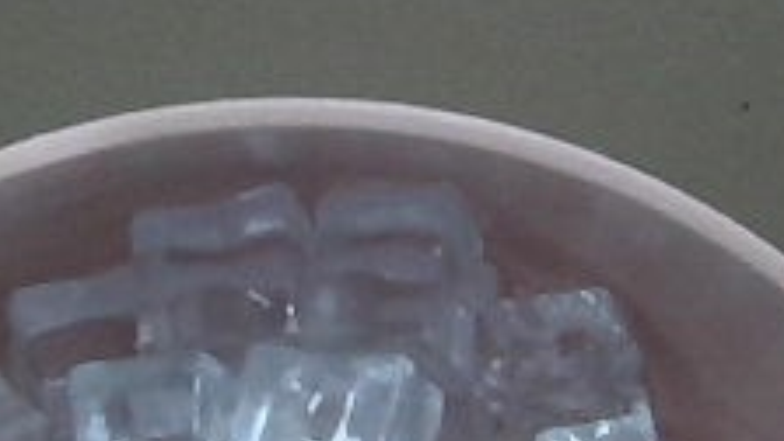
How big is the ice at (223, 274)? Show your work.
Physical span ≈ 2.4 cm
Opposite edges: (139, 284), (302, 266)
Span in the image = sqrt((302 - 139)^2 + (284 - 266)^2) = 164 px
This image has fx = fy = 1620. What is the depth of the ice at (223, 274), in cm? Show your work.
Distance from the camera = focal length * physical span / span in the image = 1620 * 2.4 / 164 = 23.7 cm
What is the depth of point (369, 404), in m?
0.227
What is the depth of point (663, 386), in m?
0.244
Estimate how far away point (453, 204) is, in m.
0.223
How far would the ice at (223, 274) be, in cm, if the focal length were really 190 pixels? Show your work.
Distance from the camera = focal length * physical span / span in the image = 190 * 2.4 / 164 = 2.8 cm
